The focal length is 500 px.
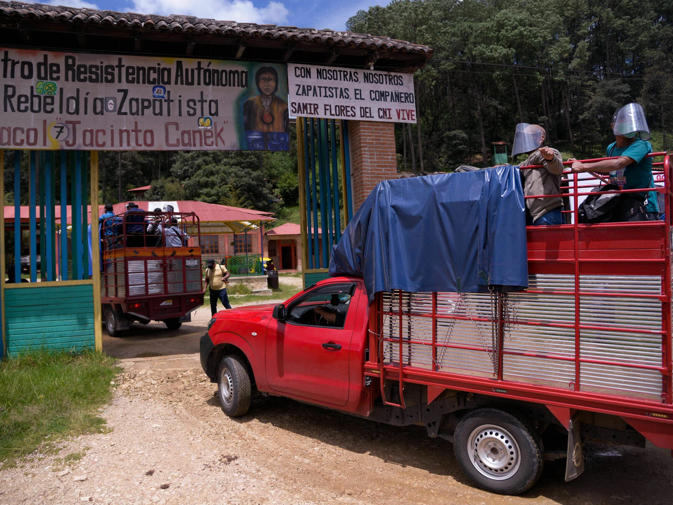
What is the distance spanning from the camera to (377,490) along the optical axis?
4.22 metres

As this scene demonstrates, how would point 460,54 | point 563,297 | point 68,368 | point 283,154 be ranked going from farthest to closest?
point 283,154 → point 460,54 → point 68,368 → point 563,297

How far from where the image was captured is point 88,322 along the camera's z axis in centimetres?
840

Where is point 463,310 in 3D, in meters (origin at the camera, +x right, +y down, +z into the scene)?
(1.07, 0.49, 4.25)

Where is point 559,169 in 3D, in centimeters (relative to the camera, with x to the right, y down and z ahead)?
(179, -67, 405)

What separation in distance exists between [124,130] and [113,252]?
12.6 ft

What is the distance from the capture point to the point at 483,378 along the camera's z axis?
4.05 metres

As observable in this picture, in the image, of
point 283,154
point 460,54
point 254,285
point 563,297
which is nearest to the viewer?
point 563,297

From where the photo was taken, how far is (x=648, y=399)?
339 centimetres

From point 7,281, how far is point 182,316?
4.37 metres

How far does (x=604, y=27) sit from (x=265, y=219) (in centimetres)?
5804

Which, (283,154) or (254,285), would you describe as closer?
(254,285)

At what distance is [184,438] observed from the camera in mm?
5460

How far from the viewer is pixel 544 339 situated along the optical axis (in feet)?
12.6

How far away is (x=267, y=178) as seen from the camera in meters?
56.6

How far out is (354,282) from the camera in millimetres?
5085

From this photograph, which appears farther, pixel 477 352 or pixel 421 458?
pixel 421 458

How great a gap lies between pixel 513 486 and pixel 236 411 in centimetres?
326

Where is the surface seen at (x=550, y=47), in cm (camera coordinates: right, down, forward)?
(2072, -1992, 4896)

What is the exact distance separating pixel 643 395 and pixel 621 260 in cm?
92

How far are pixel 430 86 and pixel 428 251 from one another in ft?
159

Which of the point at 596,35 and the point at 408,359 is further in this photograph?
the point at 596,35

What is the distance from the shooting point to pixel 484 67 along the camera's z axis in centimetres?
4866
